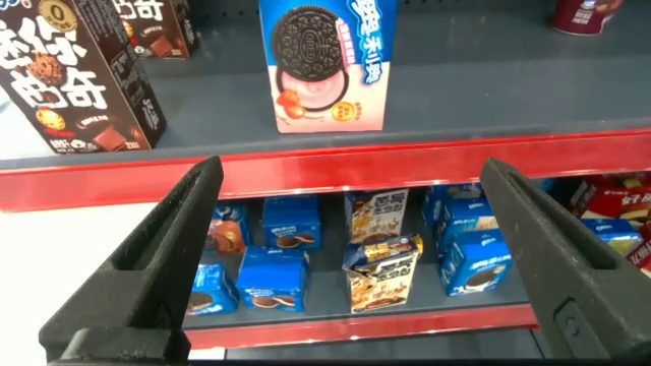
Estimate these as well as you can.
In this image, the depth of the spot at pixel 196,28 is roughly 45cm.
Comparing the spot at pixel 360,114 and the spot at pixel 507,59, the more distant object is the spot at pixel 507,59.
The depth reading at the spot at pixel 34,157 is 28cm.
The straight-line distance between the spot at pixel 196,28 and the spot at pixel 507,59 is 39cm.
